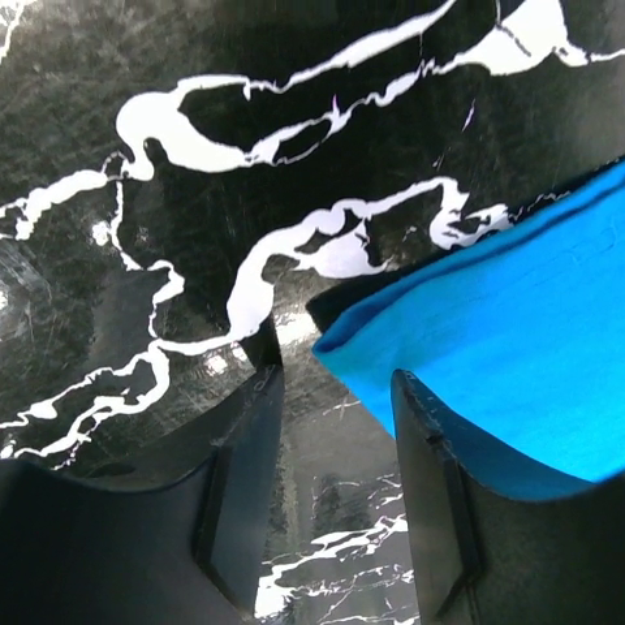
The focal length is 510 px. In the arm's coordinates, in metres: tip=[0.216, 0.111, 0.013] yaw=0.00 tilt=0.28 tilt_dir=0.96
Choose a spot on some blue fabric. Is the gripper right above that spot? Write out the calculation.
Blue fabric: pixel (591, 332)
Spot straight below the gripper: (336, 381)
Offset right in the image ≈ 0.081 m
Offset up in the image ≈ 0.008 m
Image right, in the arm's axes = (cos(yaw), sin(yaw)) = (cos(0.00), sin(0.00)) = (1.000, 0.000)
Image up, in the arm's axes = (-sin(yaw), cos(yaw)) = (0.000, 1.000)
Move = offset right × image right + offset up × image up = 0.081 × (1.000, 0.000) + 0.008 × (0.000, 1.000) = (0.081, 0.008) m
Goal = tip + move = (0.216, 0.111) + (0.081, 0.008) = (0.297, 0.119) m
Distance to move = √(0.081² + 0.008²) = 0.081 m
Lined up (within 0.02 m)? 0.081 ≥ 0.02, so no
